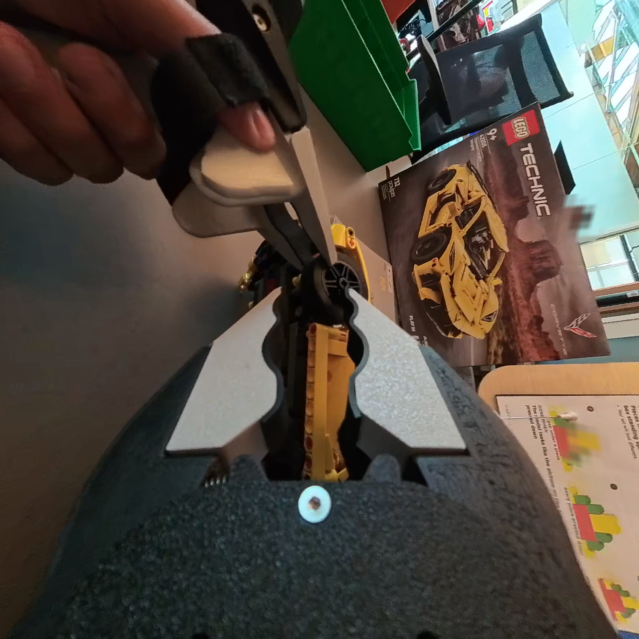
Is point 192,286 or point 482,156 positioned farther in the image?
point 482,156

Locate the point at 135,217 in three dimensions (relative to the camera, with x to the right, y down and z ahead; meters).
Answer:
(-0.134, -0.074, 0.196)

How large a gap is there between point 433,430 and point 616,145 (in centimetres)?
515.5

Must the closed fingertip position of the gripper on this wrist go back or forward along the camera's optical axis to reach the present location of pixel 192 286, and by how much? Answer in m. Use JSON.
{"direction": "forward", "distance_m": 0.066}

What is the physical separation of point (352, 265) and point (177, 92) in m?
0.105

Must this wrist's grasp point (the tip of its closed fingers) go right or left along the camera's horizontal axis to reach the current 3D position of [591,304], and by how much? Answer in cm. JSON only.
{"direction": "right", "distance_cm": 36.3}

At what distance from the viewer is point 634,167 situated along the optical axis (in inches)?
121.61

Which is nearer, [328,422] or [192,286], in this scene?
[328,422]

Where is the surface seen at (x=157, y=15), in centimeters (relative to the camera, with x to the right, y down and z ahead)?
(-5.3, -9.9, 8.7)

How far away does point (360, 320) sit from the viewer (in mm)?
107

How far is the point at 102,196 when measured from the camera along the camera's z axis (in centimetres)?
18.2

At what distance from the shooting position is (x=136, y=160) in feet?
0.389

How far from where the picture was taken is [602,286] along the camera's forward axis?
3.252 meters

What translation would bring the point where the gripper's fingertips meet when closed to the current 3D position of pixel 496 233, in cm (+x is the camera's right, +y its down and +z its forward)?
(28.0, -12.0, 27.0)

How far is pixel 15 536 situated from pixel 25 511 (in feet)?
0.034

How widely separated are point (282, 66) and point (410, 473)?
0.155 m

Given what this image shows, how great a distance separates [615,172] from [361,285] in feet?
15.945

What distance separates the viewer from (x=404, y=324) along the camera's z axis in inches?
19.84

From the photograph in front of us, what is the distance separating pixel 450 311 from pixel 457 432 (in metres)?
0.436

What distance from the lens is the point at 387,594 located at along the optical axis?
0.040m

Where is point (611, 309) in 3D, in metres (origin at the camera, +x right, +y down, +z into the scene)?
(2.878, -0.097, 2.642)

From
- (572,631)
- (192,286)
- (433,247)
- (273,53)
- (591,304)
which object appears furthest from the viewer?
(433,247)

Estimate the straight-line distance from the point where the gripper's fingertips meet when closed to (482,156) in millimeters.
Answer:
470

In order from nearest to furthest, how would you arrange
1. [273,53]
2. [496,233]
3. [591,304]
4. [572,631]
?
[572,631] < [273,53] < [591,304] < [496,233]

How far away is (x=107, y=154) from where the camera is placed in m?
0.112

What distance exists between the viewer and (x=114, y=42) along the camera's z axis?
9.5 centimetres

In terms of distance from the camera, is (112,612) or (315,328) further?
(315,328)
